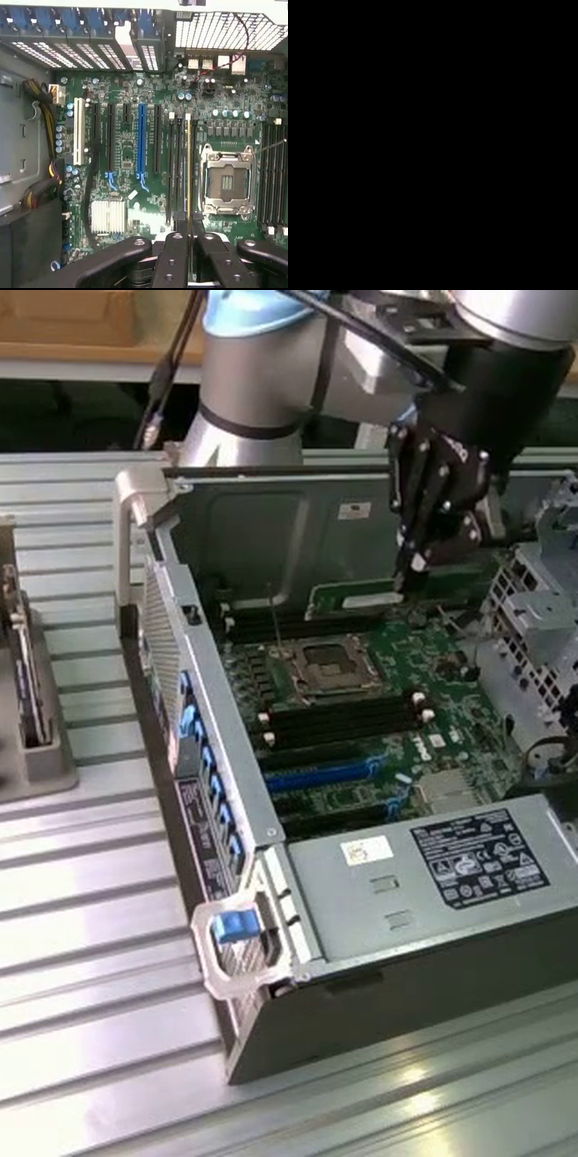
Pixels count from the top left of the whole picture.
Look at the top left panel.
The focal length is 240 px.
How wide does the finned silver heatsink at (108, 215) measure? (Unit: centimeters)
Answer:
4.8 centimeters.
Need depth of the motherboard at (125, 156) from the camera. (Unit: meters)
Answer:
0.321 meters.
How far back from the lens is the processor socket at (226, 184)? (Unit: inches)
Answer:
12.6 inches.
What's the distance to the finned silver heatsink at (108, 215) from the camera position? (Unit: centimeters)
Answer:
31.9 centimeters.
